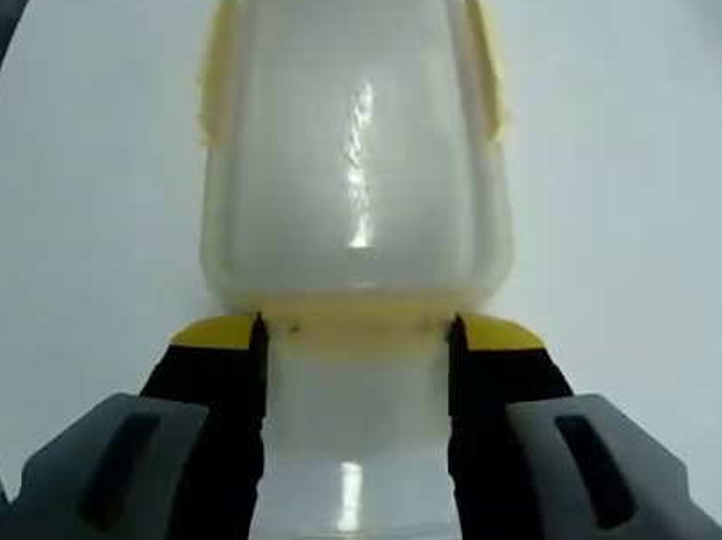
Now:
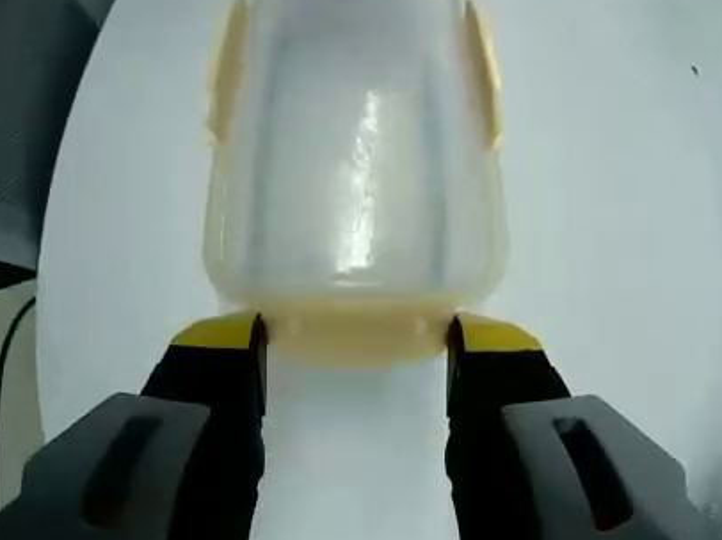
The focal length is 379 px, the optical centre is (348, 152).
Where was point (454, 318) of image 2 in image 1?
on the gripper
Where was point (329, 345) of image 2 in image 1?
moved
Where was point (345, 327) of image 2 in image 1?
moved
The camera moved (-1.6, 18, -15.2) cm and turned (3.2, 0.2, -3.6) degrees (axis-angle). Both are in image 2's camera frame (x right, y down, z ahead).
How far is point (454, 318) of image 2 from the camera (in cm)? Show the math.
Same point in image 1: it moves with the camera, so can't triangulate
Depth by eye ≈ 10.5 cm
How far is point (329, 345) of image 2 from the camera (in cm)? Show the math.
Same point in image 1: it moved, so can't triangulate
Depth by eye ≈ 11.2 cm
